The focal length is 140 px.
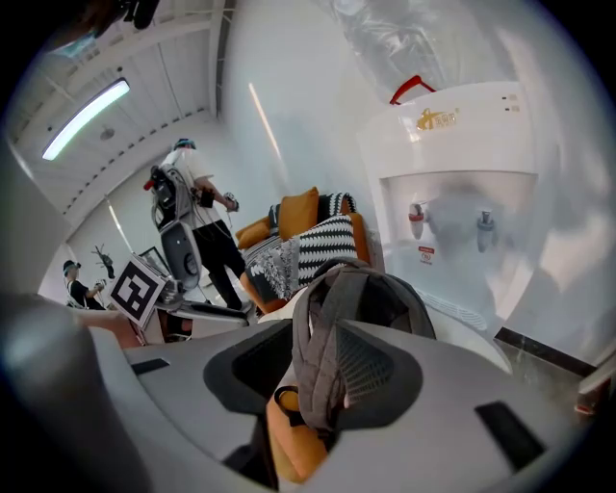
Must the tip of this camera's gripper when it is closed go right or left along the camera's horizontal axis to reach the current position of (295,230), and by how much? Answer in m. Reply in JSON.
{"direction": "left", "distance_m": 0.110}

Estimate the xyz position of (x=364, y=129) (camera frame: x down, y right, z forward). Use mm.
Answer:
(-208, 91, 206)

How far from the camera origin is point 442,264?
23.3 cm

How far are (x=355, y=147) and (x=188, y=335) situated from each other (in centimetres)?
77.1

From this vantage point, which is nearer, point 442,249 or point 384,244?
point 442,249

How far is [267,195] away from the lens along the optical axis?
188.1cm

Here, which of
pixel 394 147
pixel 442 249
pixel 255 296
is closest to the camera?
pixel 394 147

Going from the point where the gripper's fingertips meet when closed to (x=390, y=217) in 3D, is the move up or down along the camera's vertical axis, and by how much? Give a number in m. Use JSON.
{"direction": "up", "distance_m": 0.115}

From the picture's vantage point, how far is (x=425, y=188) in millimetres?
185

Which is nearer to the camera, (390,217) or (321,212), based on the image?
(390,217)

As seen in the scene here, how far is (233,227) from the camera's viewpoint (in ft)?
7.965

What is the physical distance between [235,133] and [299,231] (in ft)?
6.971

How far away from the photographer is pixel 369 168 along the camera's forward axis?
0.244 metres

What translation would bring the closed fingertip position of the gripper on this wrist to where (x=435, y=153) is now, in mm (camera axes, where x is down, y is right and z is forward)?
(-179, 171, 32)

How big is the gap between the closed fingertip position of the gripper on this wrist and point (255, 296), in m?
0.522

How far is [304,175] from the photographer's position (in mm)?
976

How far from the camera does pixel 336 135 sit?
1.923 ft

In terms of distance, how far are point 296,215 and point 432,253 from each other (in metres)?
0.759

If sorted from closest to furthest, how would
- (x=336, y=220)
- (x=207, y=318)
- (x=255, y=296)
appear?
1. (x=207, y=318)
2. (x=255, y=296)
3. (x=336, y=220)

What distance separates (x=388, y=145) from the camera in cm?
18.9

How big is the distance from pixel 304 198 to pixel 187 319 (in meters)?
0.795

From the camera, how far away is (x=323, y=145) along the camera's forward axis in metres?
0.690

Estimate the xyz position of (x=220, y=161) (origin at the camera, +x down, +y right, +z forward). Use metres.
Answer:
(-1.502, -1.593, 2.055)

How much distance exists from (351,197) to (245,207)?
2209mm

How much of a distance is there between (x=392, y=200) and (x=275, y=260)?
17.54 inches

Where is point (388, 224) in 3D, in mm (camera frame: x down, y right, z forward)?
(-48, 157, 280)

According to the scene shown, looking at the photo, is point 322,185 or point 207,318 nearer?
point 207,318
